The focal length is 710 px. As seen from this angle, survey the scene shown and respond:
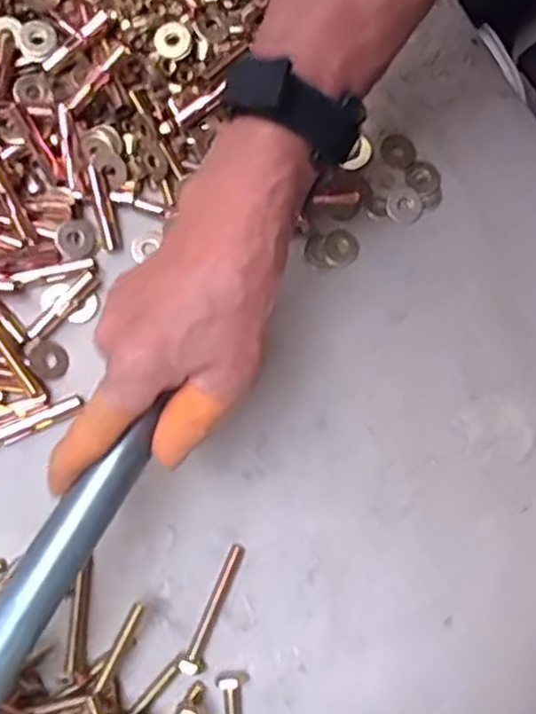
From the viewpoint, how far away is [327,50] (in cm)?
29.2

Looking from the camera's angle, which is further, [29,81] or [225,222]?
[29,81]

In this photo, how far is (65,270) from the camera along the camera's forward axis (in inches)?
16.07

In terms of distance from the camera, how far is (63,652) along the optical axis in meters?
0.37

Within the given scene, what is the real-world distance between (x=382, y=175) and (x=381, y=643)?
0.863ft

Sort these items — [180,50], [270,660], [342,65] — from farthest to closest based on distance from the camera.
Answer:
[180,50]
[270,660]
[342,65]

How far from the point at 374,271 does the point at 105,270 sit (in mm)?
158

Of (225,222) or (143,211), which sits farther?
(143,211)

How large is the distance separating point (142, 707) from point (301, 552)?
11.1cm

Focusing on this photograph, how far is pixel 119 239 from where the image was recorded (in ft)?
1.37

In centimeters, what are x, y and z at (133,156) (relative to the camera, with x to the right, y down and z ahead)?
(-7.9, -11.7, 41.3)

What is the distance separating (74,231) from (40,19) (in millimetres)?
128

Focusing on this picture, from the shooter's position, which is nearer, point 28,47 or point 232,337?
point 232,337

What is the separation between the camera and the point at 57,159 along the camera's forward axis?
41.5 centimetres

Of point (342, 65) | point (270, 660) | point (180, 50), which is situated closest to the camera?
point (342, 65)

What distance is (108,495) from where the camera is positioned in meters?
0.32

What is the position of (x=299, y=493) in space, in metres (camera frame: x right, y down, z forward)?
(0.017, 0.074, 0.391)

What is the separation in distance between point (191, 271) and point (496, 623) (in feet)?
0.79

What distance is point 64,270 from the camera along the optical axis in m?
0.41

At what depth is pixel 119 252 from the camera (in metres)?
0.42

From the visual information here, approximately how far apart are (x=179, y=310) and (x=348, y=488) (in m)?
0.16

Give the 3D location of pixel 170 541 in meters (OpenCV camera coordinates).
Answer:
(-0.053, 0.100, 0.389)

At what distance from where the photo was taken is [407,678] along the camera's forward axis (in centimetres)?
37.1
